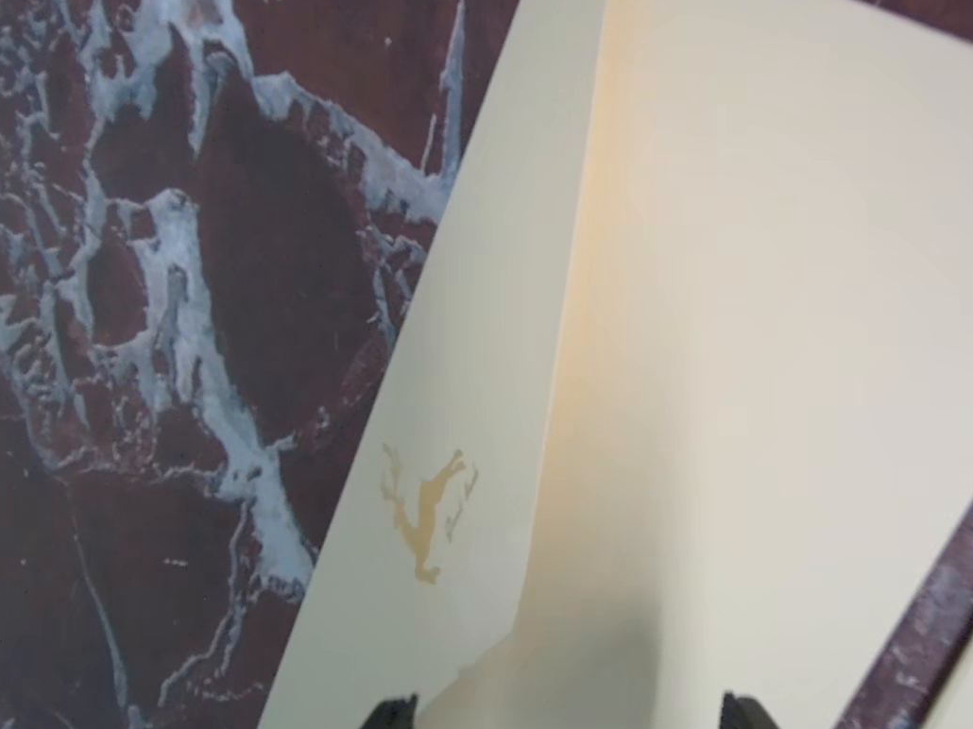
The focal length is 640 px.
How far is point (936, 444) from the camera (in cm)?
11.0
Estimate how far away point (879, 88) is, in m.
0.107
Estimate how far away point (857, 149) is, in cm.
10.9
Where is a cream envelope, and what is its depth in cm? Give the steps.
Pixel: (789, 224)
Edges: (388, 373), (920, 580)
Apparent size = sqrt((920 - 388)^2 + (580 - 373)^2) = 571 px
Physical size ≈ 10.9 cm
Distance from the camera = focal length * physical size / apparent size = 640 * 10.9 / 571 = 12.2 cm
